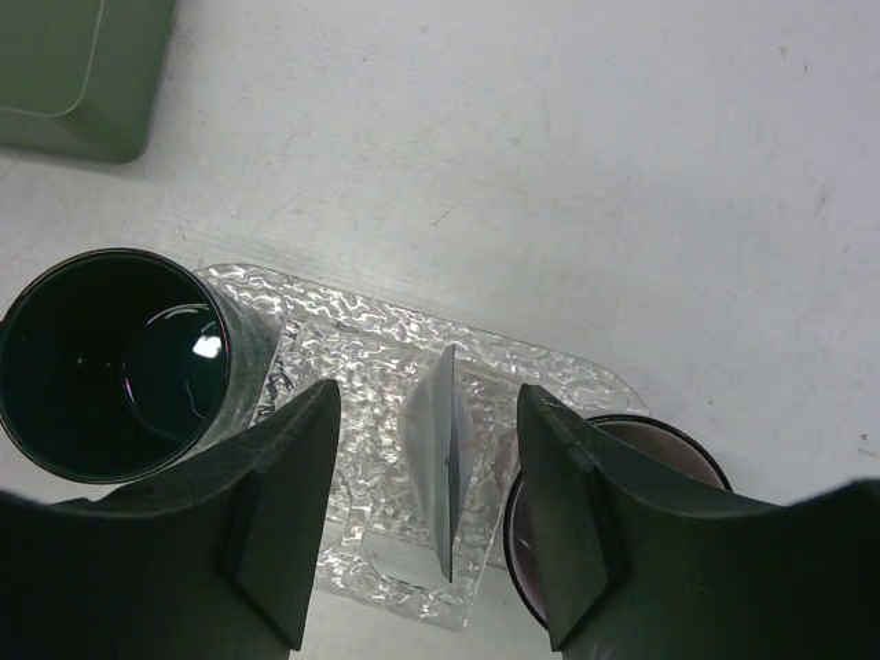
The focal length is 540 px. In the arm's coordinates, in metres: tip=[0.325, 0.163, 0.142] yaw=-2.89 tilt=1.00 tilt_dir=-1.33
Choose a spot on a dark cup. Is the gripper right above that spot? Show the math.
Dark cup: at (132, 367)
Where the gripper would land: (425, 397)
Error right in the image ≈ -0.150 m
Error up in the image ≈ 0.015 m
Image right, in the arm's axes = (cos(yaw), sin(yaw)) = (cos(-2.89), sin(-2.89)) = (-0.969, -0.249)
Image up, in the arm's axes = (-sin(yaw), cos(yaw)) = (0.249, -0.969)
Move = error right × image right + error up × image up = -0.150 × (-0.969, -0.249) + 0.015 × (0.249, -0.969) = (0.149, 0.023) m
Goal = tip + move = (0.325, 0.163) + (0.149, 0.023) = (0.474, 0.186) m
Distance to move = √(0.149² + 0.023²) = 0.151 m
Lined up (within 0.02 m)? 0.151 ≥ 0.02, so no
